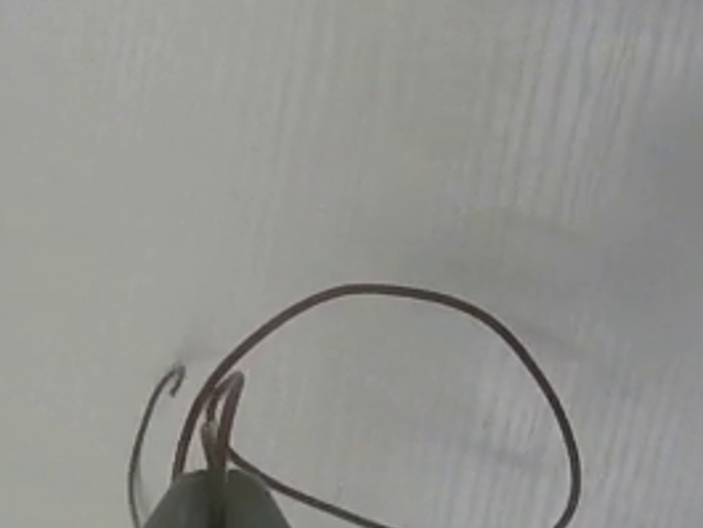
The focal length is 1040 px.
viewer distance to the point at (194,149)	0.289 metres
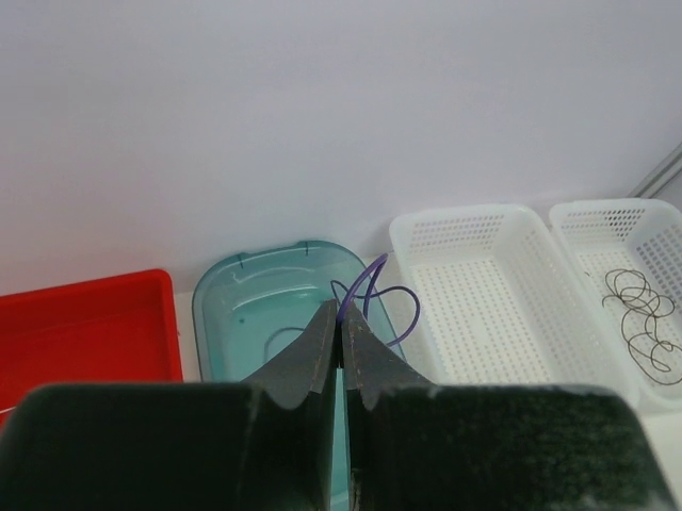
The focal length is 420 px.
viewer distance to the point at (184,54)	0.351 metres
